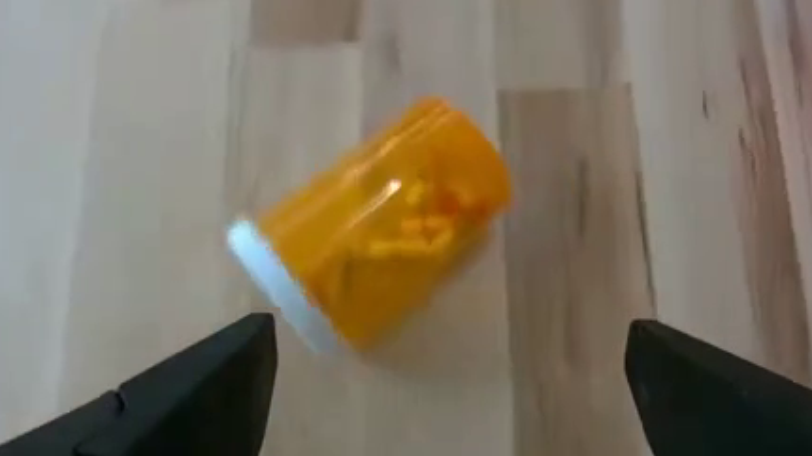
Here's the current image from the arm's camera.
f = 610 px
left or right the unlabeled orange pill bottle = left
the unlabeled orange pill bottle vertical misalignment, end effector frame (millimeters; use signs: + is up) = +3
